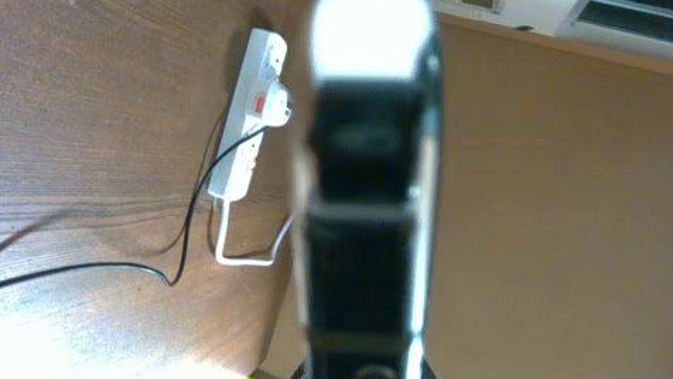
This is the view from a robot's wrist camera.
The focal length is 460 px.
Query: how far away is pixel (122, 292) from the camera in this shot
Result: Approx. 47.6 centimetres
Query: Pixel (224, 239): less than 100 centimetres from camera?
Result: Yes
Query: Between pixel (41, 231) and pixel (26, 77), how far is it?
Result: Approx. 11.7 centimetres
